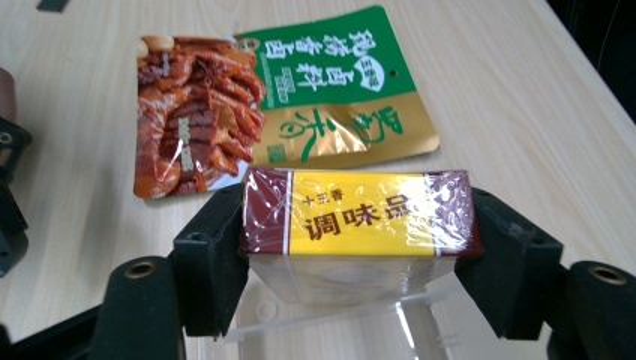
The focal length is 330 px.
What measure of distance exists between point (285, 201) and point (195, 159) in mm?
178

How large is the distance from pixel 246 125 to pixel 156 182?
0.252 feet

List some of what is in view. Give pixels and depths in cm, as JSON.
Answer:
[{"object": "green-and-gold snack pouch", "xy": [300, 96], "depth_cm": 26.8}, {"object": "seasoning box", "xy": [360, 221], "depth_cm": 7.9}]

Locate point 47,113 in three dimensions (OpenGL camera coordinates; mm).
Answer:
(-214, 53, -256)

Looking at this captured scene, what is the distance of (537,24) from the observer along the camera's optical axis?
355 mm

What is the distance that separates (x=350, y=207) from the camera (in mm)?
80

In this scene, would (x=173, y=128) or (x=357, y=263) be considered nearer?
(x=357, y=263)

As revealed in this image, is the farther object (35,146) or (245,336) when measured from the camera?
(35,146)

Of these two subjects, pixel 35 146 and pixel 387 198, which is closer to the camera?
pixel 387 198

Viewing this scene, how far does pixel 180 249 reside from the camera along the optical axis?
0.07 m

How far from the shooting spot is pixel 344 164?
0.25m

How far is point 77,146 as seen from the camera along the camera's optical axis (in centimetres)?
24.5

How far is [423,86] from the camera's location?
30.0cm

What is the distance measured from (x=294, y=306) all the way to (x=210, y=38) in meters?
0.25

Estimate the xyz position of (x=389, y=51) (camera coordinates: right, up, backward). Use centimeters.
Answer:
(6.6, 11.8, -29.9)

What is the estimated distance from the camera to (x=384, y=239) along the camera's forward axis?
7.8 centimetres

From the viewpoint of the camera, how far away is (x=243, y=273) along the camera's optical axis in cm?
8.4

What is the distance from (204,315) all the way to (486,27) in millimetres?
394
